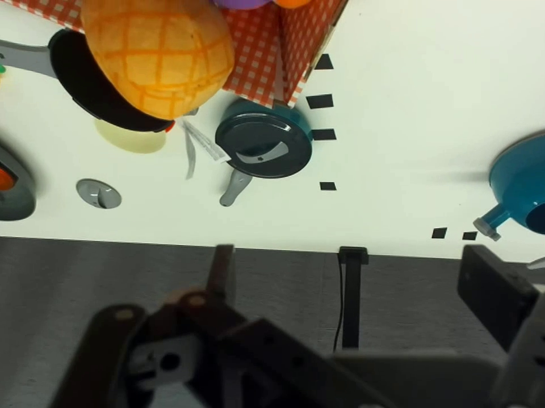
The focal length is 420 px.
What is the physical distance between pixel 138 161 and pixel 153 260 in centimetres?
71.9

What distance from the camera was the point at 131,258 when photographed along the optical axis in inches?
49.52

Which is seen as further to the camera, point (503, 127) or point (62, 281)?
point (62, 281)

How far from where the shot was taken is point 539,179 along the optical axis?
1.395 feet

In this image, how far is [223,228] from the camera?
28.21 inches

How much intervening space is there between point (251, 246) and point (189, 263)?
20.65 inches

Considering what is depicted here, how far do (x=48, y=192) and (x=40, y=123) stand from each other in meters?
0.178

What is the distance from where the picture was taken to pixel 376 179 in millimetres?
550

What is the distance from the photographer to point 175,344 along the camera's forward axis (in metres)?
0.112

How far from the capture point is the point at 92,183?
0.638 meters

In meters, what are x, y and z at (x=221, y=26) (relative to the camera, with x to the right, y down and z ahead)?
(-0.031, -0.107, 0.252)

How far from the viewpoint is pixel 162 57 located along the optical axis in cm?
23.3

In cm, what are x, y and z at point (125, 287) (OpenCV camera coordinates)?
(-43.6, 24.6, 122.4)

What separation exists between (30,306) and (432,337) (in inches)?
44.91

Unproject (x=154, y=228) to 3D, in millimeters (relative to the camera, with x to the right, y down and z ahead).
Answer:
(-214, 45, 747)

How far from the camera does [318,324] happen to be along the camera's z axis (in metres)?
1.067

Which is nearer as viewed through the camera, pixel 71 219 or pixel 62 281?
pixel 71 219

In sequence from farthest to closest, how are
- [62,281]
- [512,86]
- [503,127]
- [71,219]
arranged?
[62,281], [71,219], [503,127], [512,86]

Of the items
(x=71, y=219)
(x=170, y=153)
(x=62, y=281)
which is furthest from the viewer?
(x=62, y=281)

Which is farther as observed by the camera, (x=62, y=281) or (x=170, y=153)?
(x=62, y=281)

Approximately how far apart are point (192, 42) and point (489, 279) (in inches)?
7.54

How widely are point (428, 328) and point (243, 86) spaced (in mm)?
902

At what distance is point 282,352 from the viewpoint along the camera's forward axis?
8.8 centimetres
